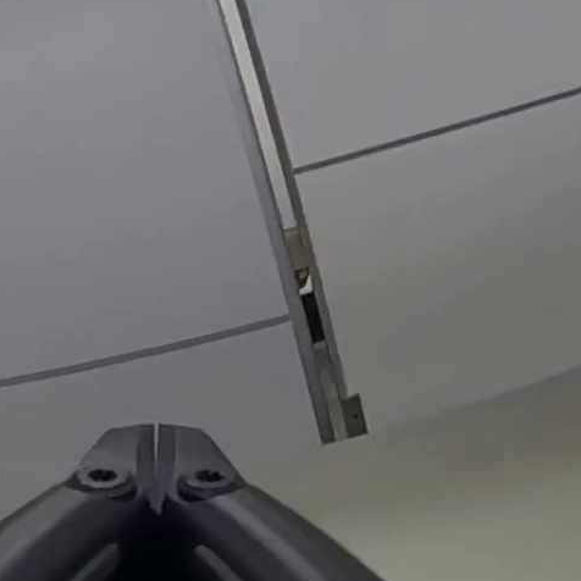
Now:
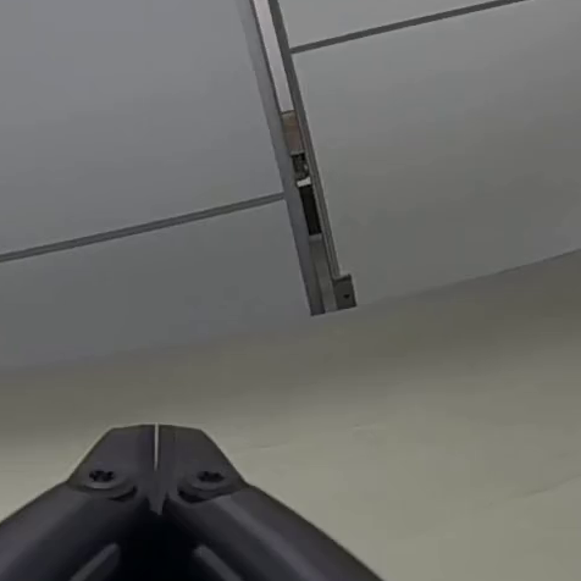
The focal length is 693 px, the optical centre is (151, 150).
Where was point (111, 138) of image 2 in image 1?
[112, 261]
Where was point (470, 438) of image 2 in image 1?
[503, 568]
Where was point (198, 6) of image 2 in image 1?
[199, 127]
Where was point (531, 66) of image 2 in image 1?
[533, 174]
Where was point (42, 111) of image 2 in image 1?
[40, 234]
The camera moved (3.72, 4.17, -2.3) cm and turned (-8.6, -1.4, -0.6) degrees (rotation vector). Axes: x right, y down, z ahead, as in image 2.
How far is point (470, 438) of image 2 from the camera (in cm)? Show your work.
Match in image 1: (503, 568)
Lens distortion: too large to triangulate
Depth by eye ≈ 66.8 cm
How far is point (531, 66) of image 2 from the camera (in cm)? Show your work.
Match in image 1: (533, 174)
Lens distortion: too large to triangulate
Depth by eye ≈ 138.9 cm
